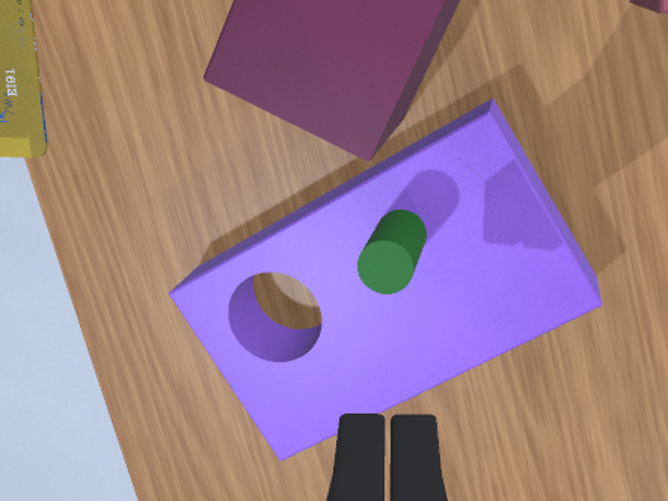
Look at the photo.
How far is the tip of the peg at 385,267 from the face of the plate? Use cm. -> 2.1
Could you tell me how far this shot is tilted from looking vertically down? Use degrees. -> 23
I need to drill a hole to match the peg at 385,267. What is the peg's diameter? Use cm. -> 1.1
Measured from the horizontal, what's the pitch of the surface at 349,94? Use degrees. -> 0
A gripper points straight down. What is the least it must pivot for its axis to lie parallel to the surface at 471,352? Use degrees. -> 90
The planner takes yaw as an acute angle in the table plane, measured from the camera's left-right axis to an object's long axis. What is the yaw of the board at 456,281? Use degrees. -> 33
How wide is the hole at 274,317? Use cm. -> 2.2
